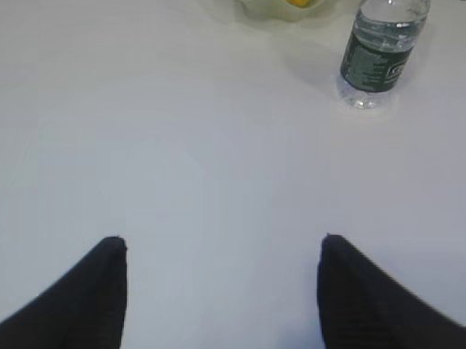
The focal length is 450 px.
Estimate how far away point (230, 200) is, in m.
0.401
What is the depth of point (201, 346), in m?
0.333
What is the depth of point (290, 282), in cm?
35.9
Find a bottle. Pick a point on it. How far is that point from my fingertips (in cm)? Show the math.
Where the fingertips would meet: pixel (221, 268), depth ≈ 12.0 cm
Bottle: pixel (394, 5), depth ≈ 36.8 cm
Forward = object depth − fingertip depth = 36.8 − 12.0 = 24.8 cm
Right of the fingertips ≈ 14.5 cm
Down from the fingertips ≈ -14.9 cm
Distance = √(forward² + right² + down²) = √(24.8² + 14.5² + (-14.9)²) = 32.4 cm
